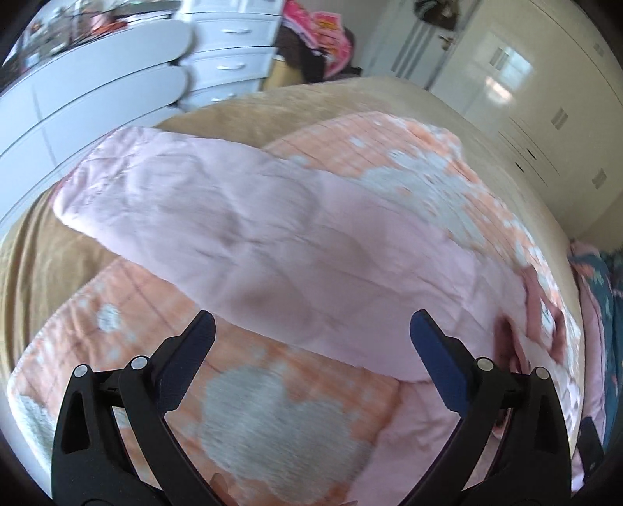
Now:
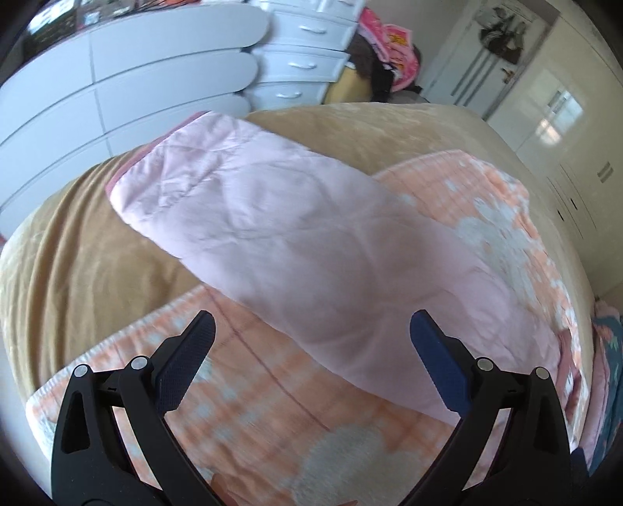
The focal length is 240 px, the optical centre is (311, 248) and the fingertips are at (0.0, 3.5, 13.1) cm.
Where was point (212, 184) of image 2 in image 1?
[118, 180]
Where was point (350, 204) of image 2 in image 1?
[221, 170]
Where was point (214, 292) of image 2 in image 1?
[124, 261]
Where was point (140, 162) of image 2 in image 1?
[72, 177]
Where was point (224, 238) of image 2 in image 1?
[120, 214]
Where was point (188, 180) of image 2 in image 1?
[103, 182]
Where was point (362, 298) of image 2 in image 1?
[224, 240]
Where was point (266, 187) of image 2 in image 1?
[153, 172]
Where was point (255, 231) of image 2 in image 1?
[141, 204]
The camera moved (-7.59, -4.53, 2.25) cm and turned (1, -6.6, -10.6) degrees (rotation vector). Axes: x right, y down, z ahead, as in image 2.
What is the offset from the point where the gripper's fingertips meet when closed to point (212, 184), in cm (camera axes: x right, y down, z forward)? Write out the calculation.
Match in image 1: (118, 180)
Lens distortion: too large to triangulate
Depth ≈ 17.0 cm
Right of the camera ≈ -7.7 cm
Down from the camera ≈ -4.9 cm
From the fingertips = (right, down, depth) - fingertips = (-7.7, -4.9, 17.0) - (0.0, 3.5, 13.1) = (-7.7, -8.4, 3.9) cm
Between the fingers? no
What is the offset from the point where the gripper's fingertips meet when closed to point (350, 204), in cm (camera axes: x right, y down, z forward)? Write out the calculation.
Match in image 1: (221, 170)
Lens distortion: too large to triangulate
Depth ≈ 18.7 cm
Right of the camera = (x - centre x) * depth / focal length = (350 - 311) * 18.7 / 240 = 3.0 cm
Down from the camera = (y - centre y) * depth / focal length = (204 - 248) * 18.7 / 240 = -3.4 cm
From the fingertips = (right, down, depth) - fingertips = (3.0, -3.4, 18.7) - (0.0, 3.5, 13.1) = (3.0, -6.9, 5.6) cm
Between the fingers? no
